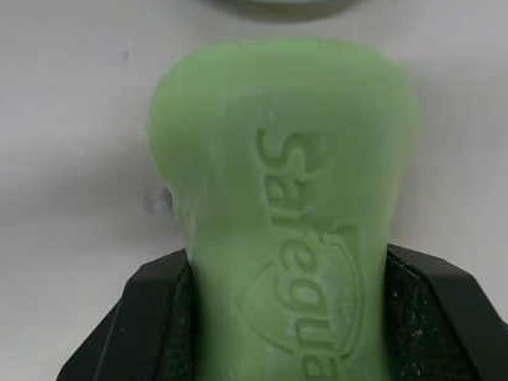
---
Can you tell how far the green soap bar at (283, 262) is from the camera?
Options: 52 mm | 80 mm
80 mm
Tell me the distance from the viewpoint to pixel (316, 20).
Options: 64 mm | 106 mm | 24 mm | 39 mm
106 mm
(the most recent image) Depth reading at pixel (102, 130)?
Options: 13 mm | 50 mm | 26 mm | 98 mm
98 mm
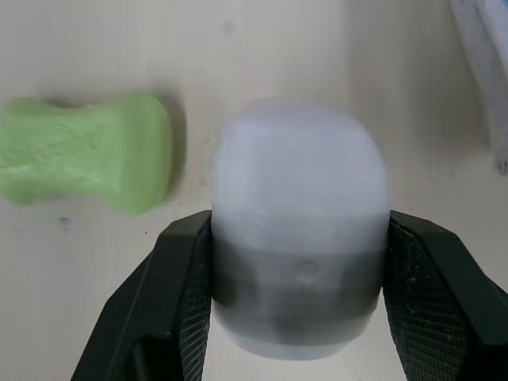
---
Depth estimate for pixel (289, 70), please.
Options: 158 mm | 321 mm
158 mm
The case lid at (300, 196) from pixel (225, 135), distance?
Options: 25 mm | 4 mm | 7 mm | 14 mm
25 mm
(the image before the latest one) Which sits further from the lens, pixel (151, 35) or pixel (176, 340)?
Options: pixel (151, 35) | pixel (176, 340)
pixel (151, 35)
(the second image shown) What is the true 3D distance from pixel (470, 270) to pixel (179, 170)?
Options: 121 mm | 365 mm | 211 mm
121 mm
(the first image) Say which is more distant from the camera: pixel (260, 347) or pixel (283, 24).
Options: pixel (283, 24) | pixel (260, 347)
pixel (283, 24)
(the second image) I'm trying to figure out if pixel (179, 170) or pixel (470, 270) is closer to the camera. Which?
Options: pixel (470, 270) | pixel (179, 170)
pixel (470, 270)
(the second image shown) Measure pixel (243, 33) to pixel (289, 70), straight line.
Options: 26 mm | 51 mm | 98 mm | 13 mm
26 mm
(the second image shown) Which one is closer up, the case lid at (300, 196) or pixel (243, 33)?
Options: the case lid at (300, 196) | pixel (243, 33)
the case lid at (300, 196)
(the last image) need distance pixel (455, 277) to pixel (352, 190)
25 mm.
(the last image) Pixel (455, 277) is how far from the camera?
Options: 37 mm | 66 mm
66 mm
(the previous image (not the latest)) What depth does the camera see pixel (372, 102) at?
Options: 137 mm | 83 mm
83 mm
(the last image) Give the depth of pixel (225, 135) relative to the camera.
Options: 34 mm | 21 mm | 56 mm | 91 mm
91 mm
